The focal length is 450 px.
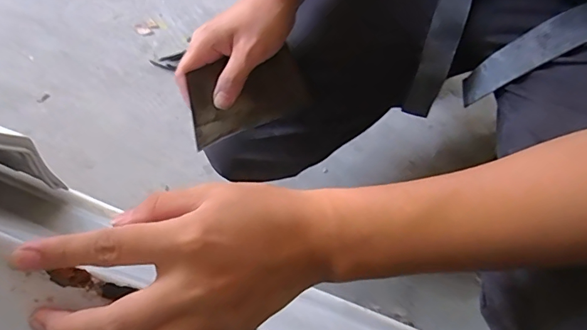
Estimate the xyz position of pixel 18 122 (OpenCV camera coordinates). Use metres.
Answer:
(-0.482, -0.075, 0.787)

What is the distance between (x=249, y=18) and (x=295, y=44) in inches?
3.13

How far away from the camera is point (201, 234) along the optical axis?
237mm

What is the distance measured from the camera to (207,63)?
415 mm

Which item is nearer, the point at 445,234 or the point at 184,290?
the point at 184,290

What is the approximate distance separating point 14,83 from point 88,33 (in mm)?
160

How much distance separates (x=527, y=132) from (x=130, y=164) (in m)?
0.602

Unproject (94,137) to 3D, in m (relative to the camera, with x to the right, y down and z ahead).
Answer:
(-0.345, -0.047, 0.777)

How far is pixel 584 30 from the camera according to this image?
0.380 m

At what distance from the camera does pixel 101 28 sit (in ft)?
2.813

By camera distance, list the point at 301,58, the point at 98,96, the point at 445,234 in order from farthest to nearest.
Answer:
the point at 98,96 → the point at 301,58 → the point at 445,234

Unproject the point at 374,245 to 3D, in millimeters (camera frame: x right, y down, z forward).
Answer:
(47, 47, 262)

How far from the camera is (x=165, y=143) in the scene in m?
0.768

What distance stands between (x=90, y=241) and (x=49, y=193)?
25.8 centimetres

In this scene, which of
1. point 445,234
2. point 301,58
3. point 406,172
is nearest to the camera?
point 445,234

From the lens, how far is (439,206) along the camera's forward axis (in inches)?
10.14

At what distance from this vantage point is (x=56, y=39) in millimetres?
858

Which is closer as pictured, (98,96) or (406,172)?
(406,172)

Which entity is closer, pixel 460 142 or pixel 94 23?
pixel 460 142

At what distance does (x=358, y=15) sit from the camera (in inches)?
18.25

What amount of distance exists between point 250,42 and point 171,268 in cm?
23.1

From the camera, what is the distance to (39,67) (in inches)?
32.94

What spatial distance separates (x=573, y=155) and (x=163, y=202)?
241 mm
